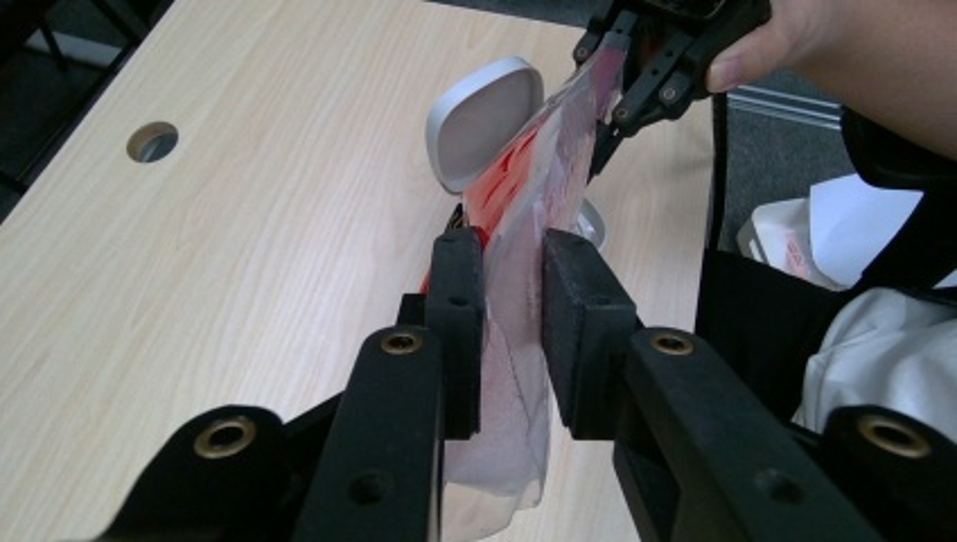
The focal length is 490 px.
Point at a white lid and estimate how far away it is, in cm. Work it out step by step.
Location: (484, 109)
Endpoints: (431, 166), (526, 63)
Size in pixels = √((526 - 431)² + (166 - 63)²) = 140 px
Real size ≈ 7.3 cm
Depth = focal length · real size / size in pixels = 490 · 7.3 / 140 = 25.6 cm
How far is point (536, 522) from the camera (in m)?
0.33
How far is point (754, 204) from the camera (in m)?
1.13
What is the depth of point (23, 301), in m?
0.40
